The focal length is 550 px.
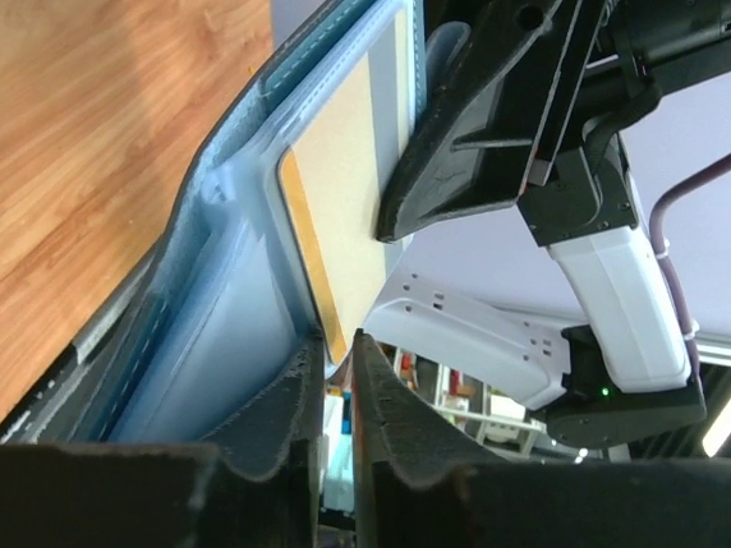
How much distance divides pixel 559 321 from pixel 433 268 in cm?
20.1

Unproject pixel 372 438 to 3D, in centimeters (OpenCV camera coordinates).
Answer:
(0.1, 2.4, 8.0)

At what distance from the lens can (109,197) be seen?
1.141 ft

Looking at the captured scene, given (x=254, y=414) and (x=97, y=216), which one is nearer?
(x=254, y=414)

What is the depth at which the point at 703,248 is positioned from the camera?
2.343 ft

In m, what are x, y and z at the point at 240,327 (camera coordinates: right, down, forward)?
(-0.024, 0.010, 0.106)

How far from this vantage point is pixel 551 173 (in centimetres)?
29.7

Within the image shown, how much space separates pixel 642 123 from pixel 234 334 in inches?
26.01

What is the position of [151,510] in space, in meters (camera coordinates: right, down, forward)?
(-0.012, 0.014, 0.031)

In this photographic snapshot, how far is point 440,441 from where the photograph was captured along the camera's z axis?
0.078 m

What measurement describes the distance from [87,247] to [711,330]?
2.633 ft

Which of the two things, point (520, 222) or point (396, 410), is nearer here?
point (396, 410)

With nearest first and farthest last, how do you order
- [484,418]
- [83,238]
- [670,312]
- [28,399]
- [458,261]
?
[28,399] → [83,238] → [670,312] → [458,261] → [484,418]

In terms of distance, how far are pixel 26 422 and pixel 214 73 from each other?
0.314m

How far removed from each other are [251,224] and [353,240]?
0.046m

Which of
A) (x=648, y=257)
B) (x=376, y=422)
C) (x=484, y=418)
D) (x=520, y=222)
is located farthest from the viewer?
(x=484, y=418)

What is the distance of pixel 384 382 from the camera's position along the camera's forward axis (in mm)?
104

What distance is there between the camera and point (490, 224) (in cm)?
74.7

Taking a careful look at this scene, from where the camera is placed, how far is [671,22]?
24.0 centimetres

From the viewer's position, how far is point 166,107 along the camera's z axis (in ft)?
1.320

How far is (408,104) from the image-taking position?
0.475ft

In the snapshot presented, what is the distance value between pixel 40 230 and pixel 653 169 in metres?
0.650

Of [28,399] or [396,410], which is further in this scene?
[28,399]
